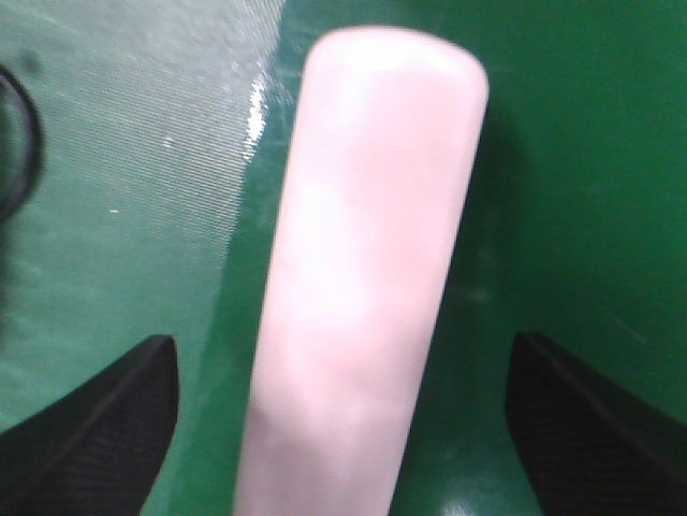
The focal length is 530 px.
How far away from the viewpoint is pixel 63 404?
0.283 ft

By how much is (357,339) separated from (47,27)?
0.468 feet

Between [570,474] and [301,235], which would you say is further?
[301,235]

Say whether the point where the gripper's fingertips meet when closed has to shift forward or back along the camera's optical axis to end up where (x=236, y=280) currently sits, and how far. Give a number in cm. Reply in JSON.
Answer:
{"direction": "forward", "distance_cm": 6.0}

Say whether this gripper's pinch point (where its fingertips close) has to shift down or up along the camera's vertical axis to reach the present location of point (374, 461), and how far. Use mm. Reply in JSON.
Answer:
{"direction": "down", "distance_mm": 18}

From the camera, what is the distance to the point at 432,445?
0.621ft

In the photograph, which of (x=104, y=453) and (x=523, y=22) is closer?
(x=104, y=453)

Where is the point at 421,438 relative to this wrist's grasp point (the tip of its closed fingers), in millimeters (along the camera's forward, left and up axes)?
(69, -27, -40)

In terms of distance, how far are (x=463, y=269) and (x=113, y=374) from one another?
114mm

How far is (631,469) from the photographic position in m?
0.071

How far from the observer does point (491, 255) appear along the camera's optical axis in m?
0.175

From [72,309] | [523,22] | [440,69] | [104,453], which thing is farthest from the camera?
[72,309]

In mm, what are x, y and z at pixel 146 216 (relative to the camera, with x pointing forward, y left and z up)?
(177, 66, 8)

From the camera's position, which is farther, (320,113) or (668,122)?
(668,122)

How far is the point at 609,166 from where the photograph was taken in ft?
0.547

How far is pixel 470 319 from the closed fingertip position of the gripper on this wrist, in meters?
0.072

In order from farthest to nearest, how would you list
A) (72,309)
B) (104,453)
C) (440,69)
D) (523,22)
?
1. (72,309)
2. (523,22)
3. (440,69)
4. (104,453)

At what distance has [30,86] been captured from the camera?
0.172m

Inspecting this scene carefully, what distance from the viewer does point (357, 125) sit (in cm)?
10.1

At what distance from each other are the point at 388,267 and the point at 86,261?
0.125m

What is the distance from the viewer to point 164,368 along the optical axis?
10.8cm

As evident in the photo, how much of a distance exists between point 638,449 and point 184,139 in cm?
14.7

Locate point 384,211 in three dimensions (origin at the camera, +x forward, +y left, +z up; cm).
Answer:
(10.1, -0.8, 0.5)

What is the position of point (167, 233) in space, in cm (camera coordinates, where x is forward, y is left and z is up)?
(17.8, 5.9, 0.2)

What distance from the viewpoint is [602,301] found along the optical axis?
0.572ft

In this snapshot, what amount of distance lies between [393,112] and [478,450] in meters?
0.137

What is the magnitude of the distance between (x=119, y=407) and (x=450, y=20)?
137 mm
